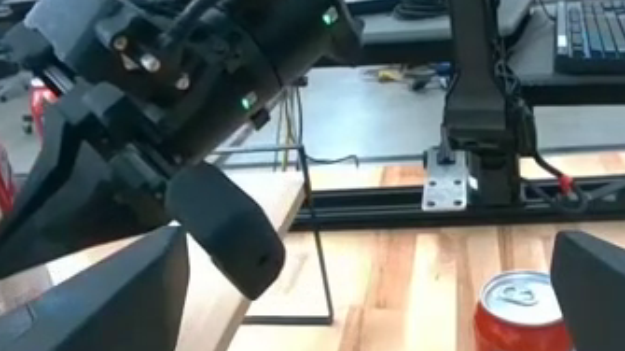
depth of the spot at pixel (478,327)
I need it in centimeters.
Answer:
around 36.8 centimeters
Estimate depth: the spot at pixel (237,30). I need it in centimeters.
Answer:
around 28.0 centimeters
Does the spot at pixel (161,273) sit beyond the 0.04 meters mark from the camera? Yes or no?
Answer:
yes
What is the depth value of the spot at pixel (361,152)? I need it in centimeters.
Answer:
around 304.6 centimeters
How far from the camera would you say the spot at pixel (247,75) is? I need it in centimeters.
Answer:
around 28.3 centimeters
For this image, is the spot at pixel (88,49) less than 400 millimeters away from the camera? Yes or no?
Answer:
yes
